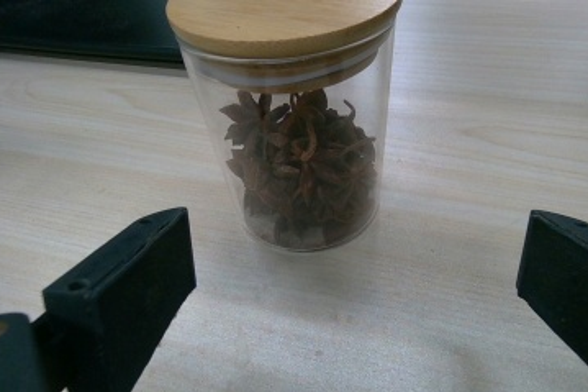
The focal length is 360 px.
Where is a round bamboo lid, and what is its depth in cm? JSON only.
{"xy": [244, 28], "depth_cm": 8.6}
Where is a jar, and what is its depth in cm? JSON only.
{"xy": [289, 59], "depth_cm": 8.4}
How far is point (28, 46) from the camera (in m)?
0.280
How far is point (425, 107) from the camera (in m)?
0.206
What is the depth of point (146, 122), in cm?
21.4
